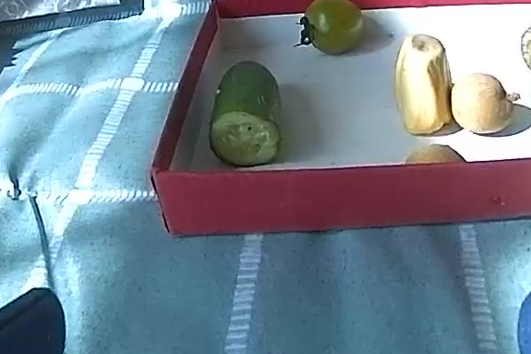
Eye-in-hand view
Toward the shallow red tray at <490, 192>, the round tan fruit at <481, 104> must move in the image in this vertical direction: down.
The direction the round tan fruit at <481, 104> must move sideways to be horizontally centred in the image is left.
